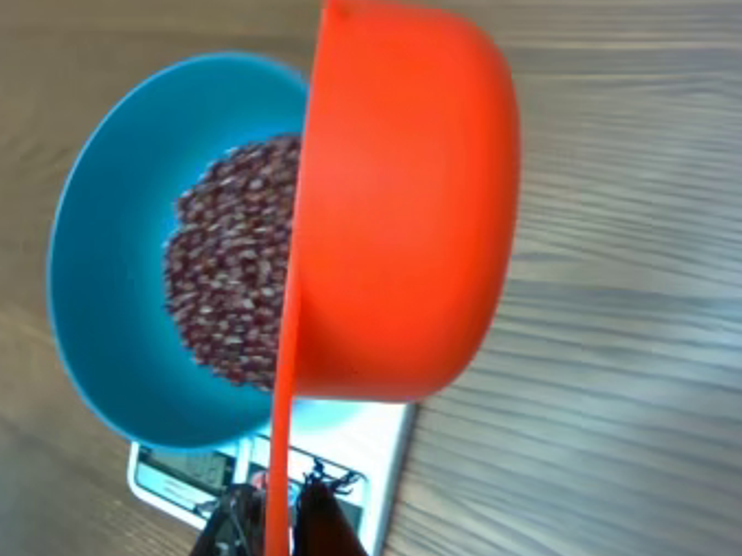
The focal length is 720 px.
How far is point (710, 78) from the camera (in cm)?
30.0
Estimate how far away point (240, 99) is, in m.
0.329
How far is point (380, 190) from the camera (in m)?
0.093
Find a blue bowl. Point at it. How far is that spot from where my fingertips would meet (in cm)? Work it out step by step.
Where the fingertips would meet: at (293, 521), depth ≈ 9.5 cm
Blue bowl: at (220, 102), depth ≈ 33.4 cm
Ahead = object depth - fingertip depth = 33.4 - 9.5 = 23.9 cm
Right of the fingertips ≈ -3.5 cm
Down from the fingertips ≈ -10.9 cm
Distance = √(ahead² + right² + down²) = √(23.9² + (-3.5)² + (-10.9)²) = 26.5 cm
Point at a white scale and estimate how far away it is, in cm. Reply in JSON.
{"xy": [347, 431], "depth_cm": 33.4}
